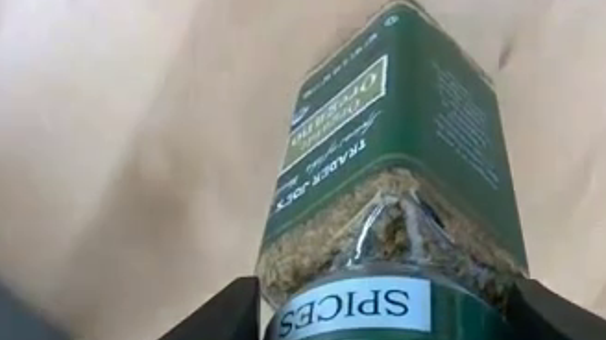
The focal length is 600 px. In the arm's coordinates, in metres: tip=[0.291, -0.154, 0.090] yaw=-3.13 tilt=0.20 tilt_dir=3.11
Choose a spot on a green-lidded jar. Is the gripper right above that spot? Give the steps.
Green-lidded jar: pixel (385, 217)
Going straight down, the gripper lands at: (367, 307)
Gap right in the image ≈ 0.002 m
Gap up in the image ≈ 0.019 m
Image right, in the arm's axes = (cos(yaw), sin(yaw)) = (cos(-3.13), sin(-3.13)) = (-1.000, -0.012)
Image up, in the arm's axes = (-sin(yaw), cos(yaw)) = (0.012, -1.000)
Move = gap right * image right + gap up * image up = 0.002 * (-1.000, -0.012) + 0.019 * (0.012, -1.000) = (-0.002, -0.019) m
New position = tip + move = (0.291, -0.154) + (-0.002, -0.019) = (0.289, -0.173) m
Distance to move = sqrt((-0.002)^2 + (-0.019)^2) = 0.019 m
Lined up (within 0.02 m)? 0.019 < 0.02, so yes
